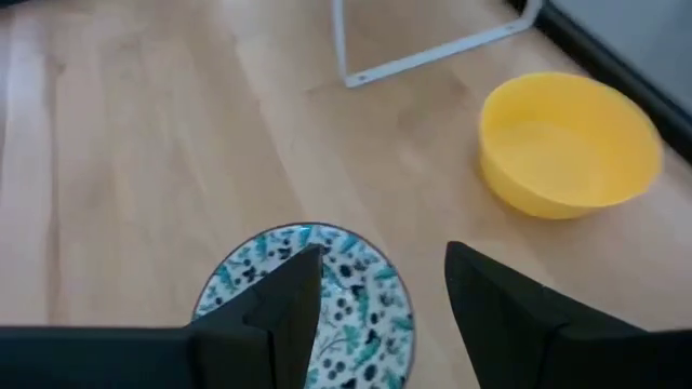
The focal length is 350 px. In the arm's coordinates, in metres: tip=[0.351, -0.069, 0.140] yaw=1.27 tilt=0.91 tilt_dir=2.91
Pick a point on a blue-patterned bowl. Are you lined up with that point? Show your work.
Blue-patterned bowl: at (361, 358)
Going straight down, the gripper lands at: (382, 329)
Gap right in the picture ≈ -0.014 m
Gap up in the picture ≈ -0.014 m
Picture right, in the arm's axes = (cos(yaw), sin(yaw)) = (cos(1.27), sin(1.27)) = (0.296, 0.955)
Picture up, in the arm's axes = (-sin(yaw), cos(yaw)) = (-0.955, 0.296)
Move = gap right × picture right + gap up × picture up = -0.014 × (0.296, 0.955) + (-0.014) × (-0.955, 0.296) = (0.009, -0.018) m
Goal = tip + move = (0.351, -0.069) + (0.009, -0.018) = (0.360, -0.087) m
Distance to move = √(0.009² + (-0.018)²) = 0.02012 m
Lined up (within 0.02 m)? 0.02012 ≥ 0.02, so no
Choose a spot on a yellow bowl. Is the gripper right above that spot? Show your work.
Yellow bowl: at (573, 150)
Going straight down, the gripper lands at: (382, 329)
Gap right in the picture ≈ 0.164 m
Gap up in the picture ≈ 0.143 m
Picture right, in the arm's axes = (cos(yaw), sin(yaw)) = (cos(1.27), sin(1.27)) = (0.296, 0.955)
Picture up, in the arm's axes = (-sin(yaw), cos(yaw)) = (-0.955, 0.296)
Move = gap right × picture right + gap up × picture up = 0.164 × (0.296, 0.955) + 0.143 × (-0.955, 0.296) = (-0.088, 0.199) m
Goal = tip + move = (0.351, -0.069) + (-0.088, 0.199) = (0.263, 0.130) m
Distance to move = √((-0.088)² + 0.199²) = 0.218 m
Lined up (within 0.02 m)? 0.218 ≥ 0.02, so no
